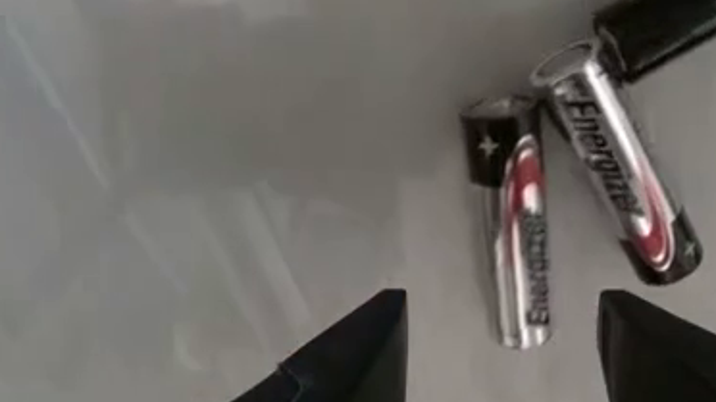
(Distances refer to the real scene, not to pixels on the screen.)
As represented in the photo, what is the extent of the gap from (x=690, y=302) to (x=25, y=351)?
14.4 cm

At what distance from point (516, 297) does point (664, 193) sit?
0.118ft

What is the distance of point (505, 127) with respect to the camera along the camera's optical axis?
10.9 cm

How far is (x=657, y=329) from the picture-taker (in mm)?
82

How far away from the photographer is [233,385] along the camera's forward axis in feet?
0.47

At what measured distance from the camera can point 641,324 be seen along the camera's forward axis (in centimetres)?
8.5

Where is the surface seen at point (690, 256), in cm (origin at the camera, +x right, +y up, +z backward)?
(6.3, -1.0, -11.0)

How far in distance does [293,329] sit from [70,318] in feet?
0.15

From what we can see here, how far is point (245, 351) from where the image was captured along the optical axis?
0.14m

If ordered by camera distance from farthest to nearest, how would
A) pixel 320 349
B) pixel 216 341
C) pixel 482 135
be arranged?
1. pixel 216 341
2. pixel 482 135
3. pixel 320 349

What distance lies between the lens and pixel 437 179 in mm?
122

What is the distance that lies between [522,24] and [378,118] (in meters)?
0.03

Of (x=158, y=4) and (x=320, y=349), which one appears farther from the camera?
(x=158, y=4)

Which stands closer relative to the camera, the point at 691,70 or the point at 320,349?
the point at 320,349

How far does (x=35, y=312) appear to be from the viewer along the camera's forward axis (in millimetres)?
136

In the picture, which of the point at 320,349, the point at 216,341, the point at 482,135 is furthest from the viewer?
the point at 216,341

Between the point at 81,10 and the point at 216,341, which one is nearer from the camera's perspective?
the point at 81,10

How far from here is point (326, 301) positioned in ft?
0.44

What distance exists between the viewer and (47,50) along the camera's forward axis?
0.379ft

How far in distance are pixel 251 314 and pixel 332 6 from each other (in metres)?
0.07

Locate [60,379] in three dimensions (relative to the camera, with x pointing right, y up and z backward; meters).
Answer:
(-0.063, -0.038, -0.142)

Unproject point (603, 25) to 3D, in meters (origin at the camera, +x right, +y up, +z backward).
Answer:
(0.041, 0.029, -0.101)
